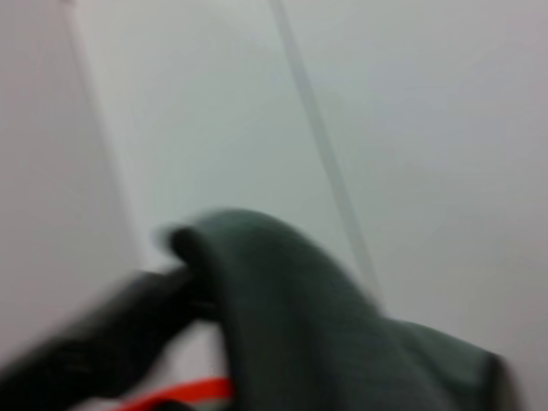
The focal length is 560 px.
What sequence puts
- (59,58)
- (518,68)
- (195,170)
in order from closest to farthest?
1. (518,68)
2. (195,170)
3. (59,58)

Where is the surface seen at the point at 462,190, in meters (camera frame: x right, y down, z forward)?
(0.170, -0.013, 0.512)

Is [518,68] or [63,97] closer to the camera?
[518,68]

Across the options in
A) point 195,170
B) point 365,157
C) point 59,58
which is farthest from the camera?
point 59,58

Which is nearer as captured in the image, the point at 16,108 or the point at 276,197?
the point at 276,197

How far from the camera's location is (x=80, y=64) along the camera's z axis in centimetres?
94.7

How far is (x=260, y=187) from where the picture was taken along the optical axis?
27.24 inches

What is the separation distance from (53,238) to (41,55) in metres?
0.298

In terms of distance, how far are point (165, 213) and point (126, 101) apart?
189 millimetres

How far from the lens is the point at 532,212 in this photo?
0.472 meters

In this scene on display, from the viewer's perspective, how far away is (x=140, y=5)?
0.816 meters

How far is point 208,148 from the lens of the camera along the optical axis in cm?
75.1

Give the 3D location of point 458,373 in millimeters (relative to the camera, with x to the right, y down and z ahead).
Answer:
(164, 149, 506)

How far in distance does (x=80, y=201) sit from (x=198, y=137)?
9.31 inches

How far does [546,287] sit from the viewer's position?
0.471 meters

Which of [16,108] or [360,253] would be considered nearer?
[360,253]

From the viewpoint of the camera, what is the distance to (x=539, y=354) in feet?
1.578

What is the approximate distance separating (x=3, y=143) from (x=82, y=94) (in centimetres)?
16.9

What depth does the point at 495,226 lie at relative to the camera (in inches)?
19.50

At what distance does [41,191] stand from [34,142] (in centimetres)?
7.8

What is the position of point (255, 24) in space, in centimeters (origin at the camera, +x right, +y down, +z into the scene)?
(-2.1, -21.2, 66.3)

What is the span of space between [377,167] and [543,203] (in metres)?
0.161

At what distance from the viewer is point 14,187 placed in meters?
0.803
